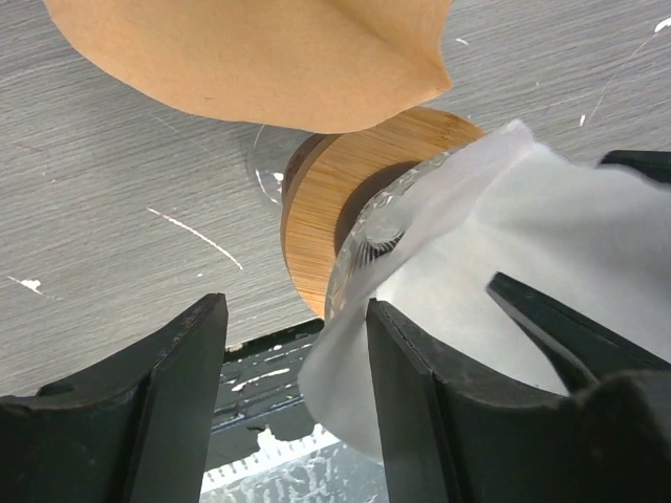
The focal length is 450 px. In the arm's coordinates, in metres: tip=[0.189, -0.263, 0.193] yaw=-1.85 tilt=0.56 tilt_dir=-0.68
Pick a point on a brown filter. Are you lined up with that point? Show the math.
Brown filter: at (311, 65)
Where the gripper would land: (233, 190)
Error right in the image ~ -0.002 m
Error up in the image ~ 0.073 m
Image right, in the arm's axes = (cos(yaw), sin(yaw)) = (cos(-1.85), sin(-1.85)) = (-0.276, -0.961)
Image up, in the arm's axes = (-sin(yaw), cos(yaw)) = (0.961, -0.276)
Move = error right * image right + error up * image up = -0.002 * (-0.276, -0.961) + 0.073 * (0.961, -0.276) = (0.071, -0.018) m
New position = tip + move = (0.189, -0.263) + (0.071, -0.018) = (0.260, -0.281) m
Distance to move = sqrt(0.071**2 + (-0.018)**2) = 0.073 m
Lined up (within 0.02 m)? 0.073 >= 0.02, so no
